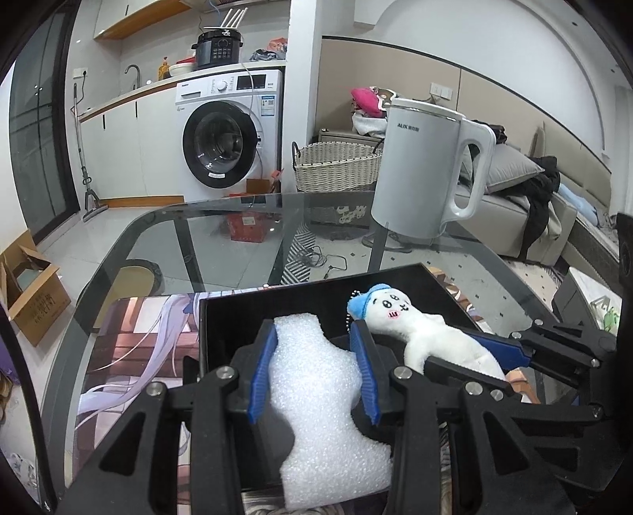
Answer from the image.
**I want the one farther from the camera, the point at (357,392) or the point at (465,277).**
The point at (465,277)

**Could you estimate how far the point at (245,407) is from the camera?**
0.065 metres

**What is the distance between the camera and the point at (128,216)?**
1.378 metres

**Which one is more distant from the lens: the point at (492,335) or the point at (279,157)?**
The point at (279,157)

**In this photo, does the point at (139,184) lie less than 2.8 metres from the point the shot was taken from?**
Yes

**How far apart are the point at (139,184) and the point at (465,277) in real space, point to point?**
1.935 metres

